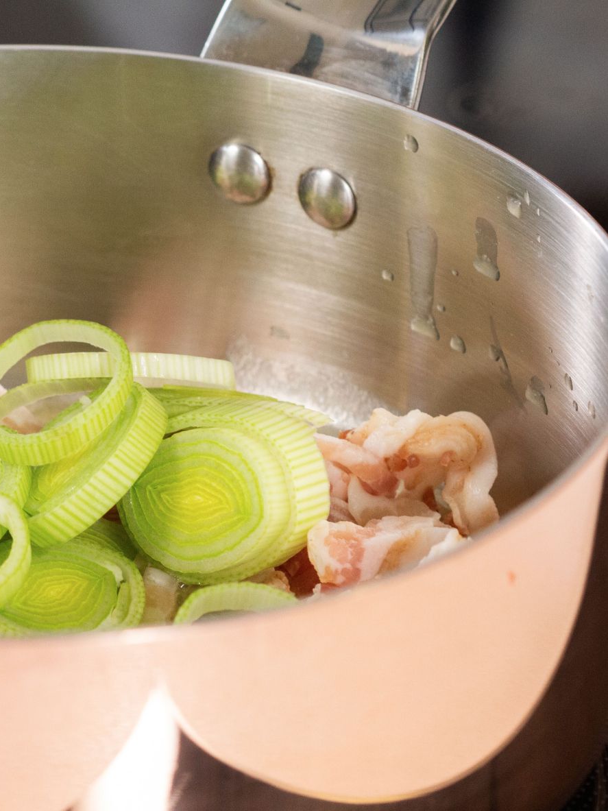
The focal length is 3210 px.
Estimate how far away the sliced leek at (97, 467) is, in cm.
57.6
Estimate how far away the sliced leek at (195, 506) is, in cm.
58.0
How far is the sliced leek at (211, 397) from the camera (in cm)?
60.4
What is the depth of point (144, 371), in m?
0.610
